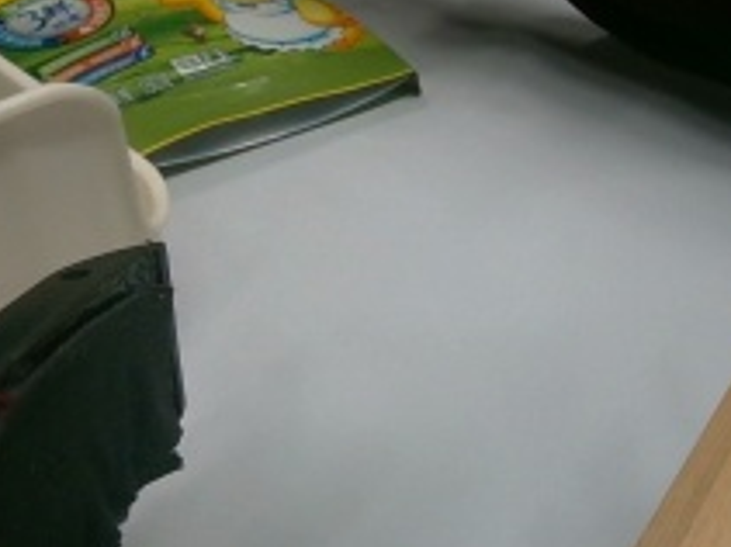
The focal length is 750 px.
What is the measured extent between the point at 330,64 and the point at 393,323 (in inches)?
4.33

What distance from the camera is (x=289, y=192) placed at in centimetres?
24.4

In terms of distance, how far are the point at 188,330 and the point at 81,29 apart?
0.124 metres

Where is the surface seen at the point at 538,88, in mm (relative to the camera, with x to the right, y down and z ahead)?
(72, -76, 302)

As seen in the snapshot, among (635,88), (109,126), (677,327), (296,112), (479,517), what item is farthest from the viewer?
(635,88)

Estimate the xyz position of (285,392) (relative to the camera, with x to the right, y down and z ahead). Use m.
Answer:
(-0.019, 0.029, 0.190)

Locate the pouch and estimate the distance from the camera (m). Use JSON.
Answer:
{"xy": [178, 1], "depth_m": 0.280}

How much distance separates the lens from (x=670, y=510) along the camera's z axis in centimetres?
18.9

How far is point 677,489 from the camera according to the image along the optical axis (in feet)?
0.595

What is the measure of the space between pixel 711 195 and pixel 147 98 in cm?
19.5

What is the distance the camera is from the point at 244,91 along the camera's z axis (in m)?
0.250

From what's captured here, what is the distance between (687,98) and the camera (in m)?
0.306

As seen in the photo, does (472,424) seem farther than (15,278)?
Yes

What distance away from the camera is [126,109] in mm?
238

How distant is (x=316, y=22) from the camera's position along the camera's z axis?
0.931 ft

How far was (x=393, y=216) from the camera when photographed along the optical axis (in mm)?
239

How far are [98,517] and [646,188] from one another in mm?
228

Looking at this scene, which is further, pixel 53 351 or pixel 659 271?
pixel 659 271
